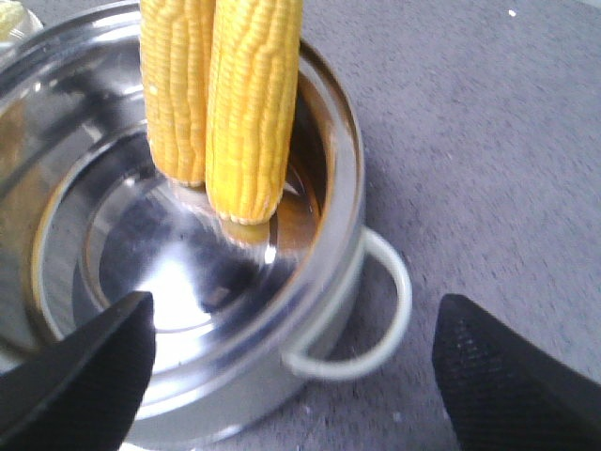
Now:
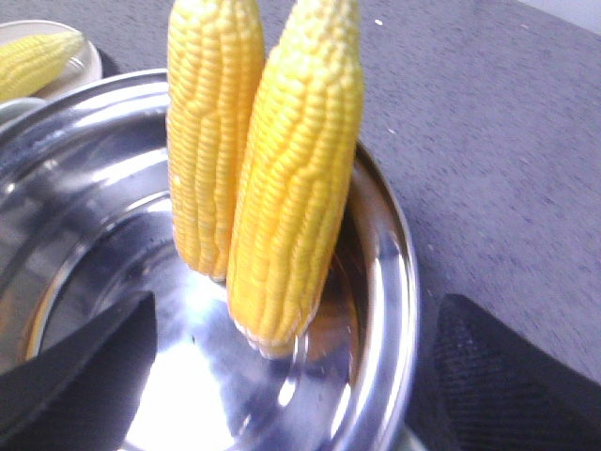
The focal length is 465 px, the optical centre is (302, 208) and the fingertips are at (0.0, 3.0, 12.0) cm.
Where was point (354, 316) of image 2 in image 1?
[313, 195]
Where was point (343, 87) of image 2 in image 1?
out of view
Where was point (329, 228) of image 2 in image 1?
[287, 103]
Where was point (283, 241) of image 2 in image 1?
[253, 115]
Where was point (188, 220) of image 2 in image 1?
[166, 125]
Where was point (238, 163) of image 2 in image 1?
[205, 64]
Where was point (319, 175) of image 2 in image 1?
[276, 51]
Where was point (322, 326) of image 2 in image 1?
[288, 217]
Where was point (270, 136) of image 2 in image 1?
[234, 22]
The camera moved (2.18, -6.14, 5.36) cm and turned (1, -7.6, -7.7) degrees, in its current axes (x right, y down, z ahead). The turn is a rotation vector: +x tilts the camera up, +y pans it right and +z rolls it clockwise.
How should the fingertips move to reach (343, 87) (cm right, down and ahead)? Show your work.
In image 1: out of view, so can't triangulate
Estimated depth ~ 16.9 cm
Right of the camera = (x - centre x) * depth / focal length = (343 - 302) * 16.9 / 465 = 1.5 cm
Down from the camera = (y - centre y) * depth / focal length = (87 - 208) * 16.9 / 465 = -4.4 cm
From the fingertips = (right, down, depth) - fingertips = (1.5, -4.4, 16.9) - (0.0, 3.0, 12.0) = (1.5, -7.4, 4.9) cm
Would closing now pinch that exact spot? no
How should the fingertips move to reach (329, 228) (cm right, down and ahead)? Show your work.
In image 1: (287, 103)
Lens distortion: small
With the camera's turn undone = (287, 103) rotated by (-1, 7.6, 7.7) degrees = (362, 114)
Parallax in y = 114 - 228 = -114 px
Pixels from centre = 114 - 208 = -94 px
Depth = (focal length * move down - pixels from centre * move ahead) / parallax = (465 * (-6.14) - (-94) * 5.36) / (-114) = (-2855.1 - (-503.84)) / (-114) = -2351.26 / (-114) = 20.6 cm
Right of the camera = (x - centre x) * depth / focal length = (329 - 302) * 20.6 / 465 = 1.2 cm
Down from the camera = (y - centre y) * depth / focal length = (228 - 208) * 20.6 / 465 = 0.9 cm
From the fingertips = (right, down, depth) - fingertips = (1.2, 0.9, 20.6) - (0.0, 3.0, 12.0) = (1.2, -2.1, 8.6) cm
Would closing now pinch that exact spot? no
